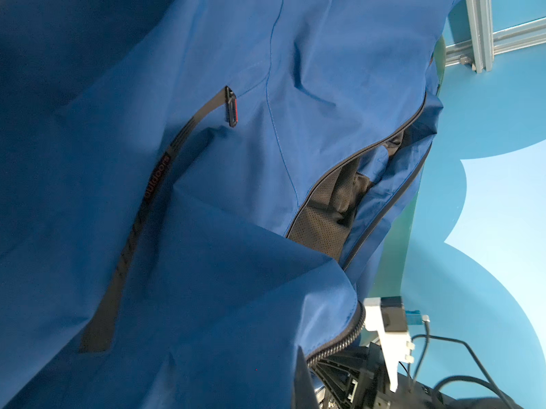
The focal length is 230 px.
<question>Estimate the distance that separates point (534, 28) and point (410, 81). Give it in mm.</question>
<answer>about 468mm</answer>
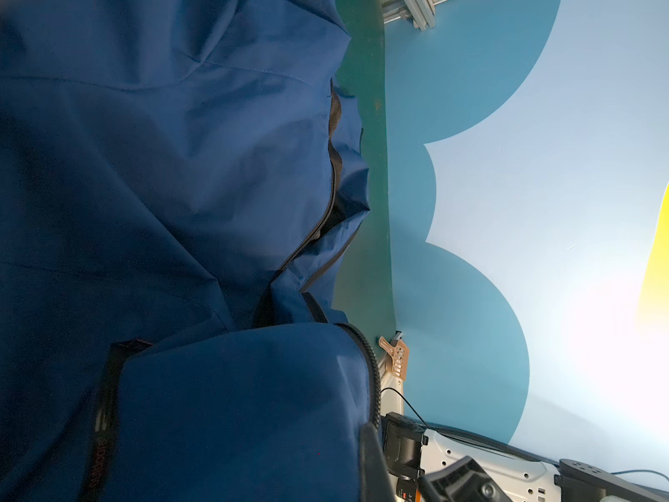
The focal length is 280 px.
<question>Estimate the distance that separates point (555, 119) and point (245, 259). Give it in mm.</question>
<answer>about 561mm</answer>
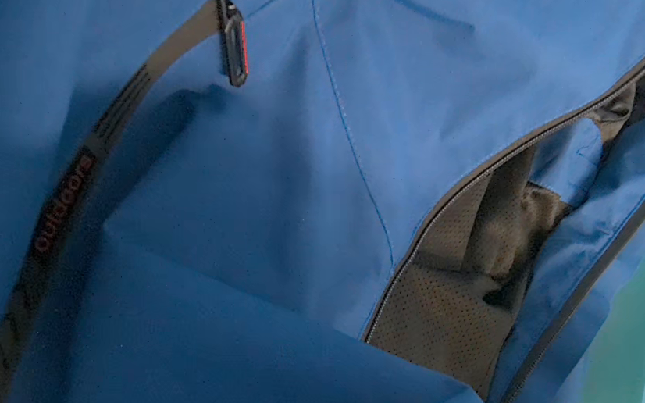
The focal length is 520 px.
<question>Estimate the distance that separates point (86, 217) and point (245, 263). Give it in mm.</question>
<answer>about 57mm</answer>
